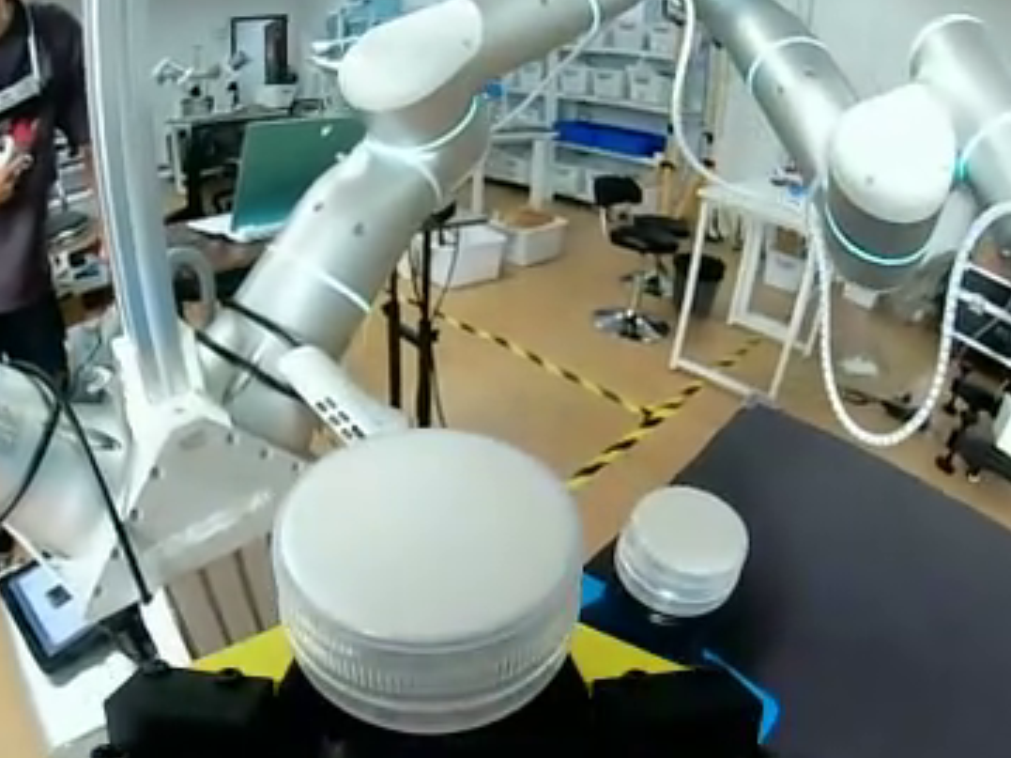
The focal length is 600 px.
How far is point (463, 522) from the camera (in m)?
0.079
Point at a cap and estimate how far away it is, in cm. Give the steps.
Location: (426, 542)
Opposite edges: (277, 581), (578, 581)
Span in pixels = 578 − 277 = 301 px
Real span ≈ 3.9 cm
Depth = focal length × real span / span in pixels = 600 × 3.9 / 301 = 7.8 cm
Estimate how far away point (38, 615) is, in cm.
77.1
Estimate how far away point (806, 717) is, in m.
0.305
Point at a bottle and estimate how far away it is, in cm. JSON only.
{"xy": [682, 542], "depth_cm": 16.4}
